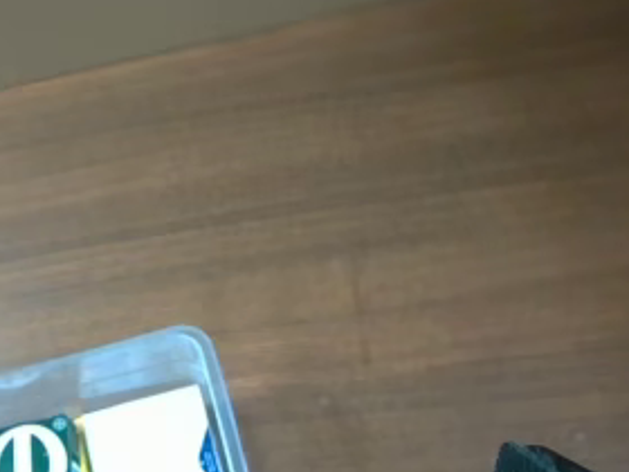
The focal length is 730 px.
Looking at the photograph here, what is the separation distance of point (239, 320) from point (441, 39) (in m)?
0.344

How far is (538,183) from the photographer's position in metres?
0.609

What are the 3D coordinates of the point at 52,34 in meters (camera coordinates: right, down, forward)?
(-0.259, -0.201, 0.685)

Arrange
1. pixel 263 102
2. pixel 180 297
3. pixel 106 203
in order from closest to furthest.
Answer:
pixel 180 297 < pixel 106 203 < pixel 263 102

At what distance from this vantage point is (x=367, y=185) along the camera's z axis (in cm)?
61.8

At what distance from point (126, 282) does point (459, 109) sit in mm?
320

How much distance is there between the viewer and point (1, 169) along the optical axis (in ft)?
2.155

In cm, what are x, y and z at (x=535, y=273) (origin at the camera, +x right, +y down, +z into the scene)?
(15.2, 2.6, 56.3)

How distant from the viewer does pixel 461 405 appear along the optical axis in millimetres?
507

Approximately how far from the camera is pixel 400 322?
0.544 m

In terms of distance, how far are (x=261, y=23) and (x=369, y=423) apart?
42.1 cm

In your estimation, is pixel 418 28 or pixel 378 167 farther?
pixel 418 28

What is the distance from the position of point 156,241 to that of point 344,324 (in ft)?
0.560

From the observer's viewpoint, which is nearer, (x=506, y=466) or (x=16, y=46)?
(x=506, y=466)

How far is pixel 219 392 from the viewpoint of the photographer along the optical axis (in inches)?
17.94

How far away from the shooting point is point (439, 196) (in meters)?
0.607

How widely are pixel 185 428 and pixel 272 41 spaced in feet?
1.388

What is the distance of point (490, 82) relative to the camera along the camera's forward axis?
67.7cm

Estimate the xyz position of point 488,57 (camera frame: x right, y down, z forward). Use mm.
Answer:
(152, -162, 696)

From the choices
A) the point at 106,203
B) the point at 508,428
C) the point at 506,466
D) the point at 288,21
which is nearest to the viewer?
the point at 506,466

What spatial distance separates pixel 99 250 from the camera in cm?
59.6

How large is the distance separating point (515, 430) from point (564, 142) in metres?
0.249

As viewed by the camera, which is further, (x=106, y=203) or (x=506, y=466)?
(x=106, y=203)
